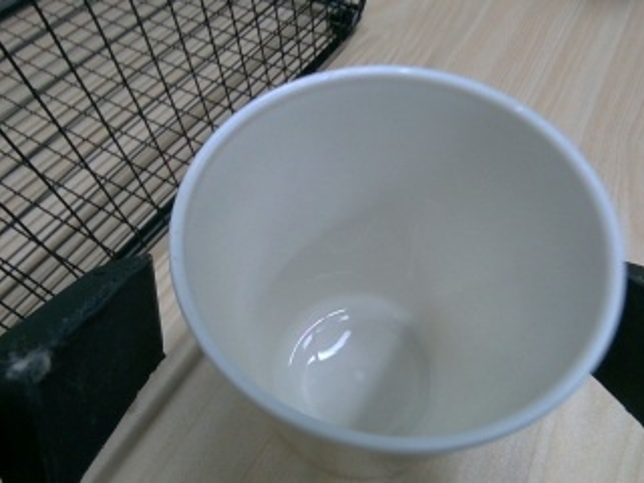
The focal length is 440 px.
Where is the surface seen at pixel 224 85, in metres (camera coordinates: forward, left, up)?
(0.242, 0.054, 0.086)

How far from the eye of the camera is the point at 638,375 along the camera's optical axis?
75mm

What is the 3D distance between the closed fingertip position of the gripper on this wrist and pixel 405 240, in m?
0.024

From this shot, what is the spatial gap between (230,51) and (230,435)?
212 mm

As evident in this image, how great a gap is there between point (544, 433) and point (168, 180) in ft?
0.611

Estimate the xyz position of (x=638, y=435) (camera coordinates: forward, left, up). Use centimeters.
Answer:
(14.5, -10.7, -6.6)

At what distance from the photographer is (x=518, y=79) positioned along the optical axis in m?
0.244

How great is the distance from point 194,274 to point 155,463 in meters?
0.104

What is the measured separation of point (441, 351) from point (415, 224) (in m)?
0.045

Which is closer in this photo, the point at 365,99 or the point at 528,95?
the point at 365,99

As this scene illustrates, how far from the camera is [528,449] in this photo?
0.471 feet

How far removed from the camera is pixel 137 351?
0.077 meters

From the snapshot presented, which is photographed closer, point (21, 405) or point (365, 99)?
point (21, 405)

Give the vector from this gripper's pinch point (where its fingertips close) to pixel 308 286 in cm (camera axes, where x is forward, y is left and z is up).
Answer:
(3.6, 1.6, -0.8)

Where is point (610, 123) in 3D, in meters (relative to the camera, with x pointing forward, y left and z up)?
(0.224, -0.150, 0.061)

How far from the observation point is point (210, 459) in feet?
0.474

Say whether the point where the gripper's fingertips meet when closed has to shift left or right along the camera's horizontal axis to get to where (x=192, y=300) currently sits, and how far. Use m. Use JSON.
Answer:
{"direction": "left", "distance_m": 0.030}

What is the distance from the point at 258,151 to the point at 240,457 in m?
0.106

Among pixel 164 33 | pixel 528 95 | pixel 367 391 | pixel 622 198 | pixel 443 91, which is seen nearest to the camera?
pixel 443 91

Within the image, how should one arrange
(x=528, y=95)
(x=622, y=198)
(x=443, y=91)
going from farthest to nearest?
(x=528, y=95) → (x=622, y=198) → (x=443, y=91)

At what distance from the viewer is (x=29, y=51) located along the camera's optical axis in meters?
0.265

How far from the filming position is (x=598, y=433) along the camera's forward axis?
5.72 inches

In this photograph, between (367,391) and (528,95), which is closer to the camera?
(367,391)

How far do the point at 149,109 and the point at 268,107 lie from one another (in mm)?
170

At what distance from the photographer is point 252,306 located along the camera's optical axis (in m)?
0.118

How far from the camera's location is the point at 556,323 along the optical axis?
78mm

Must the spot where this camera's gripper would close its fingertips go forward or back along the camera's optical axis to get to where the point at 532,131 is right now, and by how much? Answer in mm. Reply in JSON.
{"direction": "back", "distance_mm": 30}
